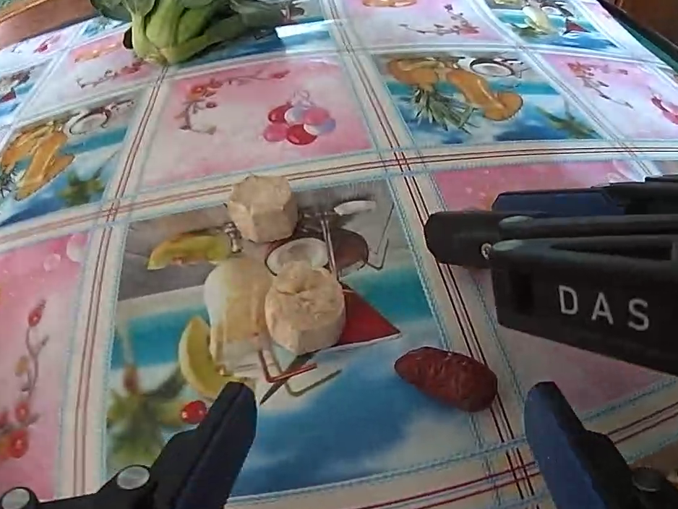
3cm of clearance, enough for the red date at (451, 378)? yes
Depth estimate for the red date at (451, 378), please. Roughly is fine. approximately 13cm
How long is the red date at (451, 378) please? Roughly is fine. approximately 3cm
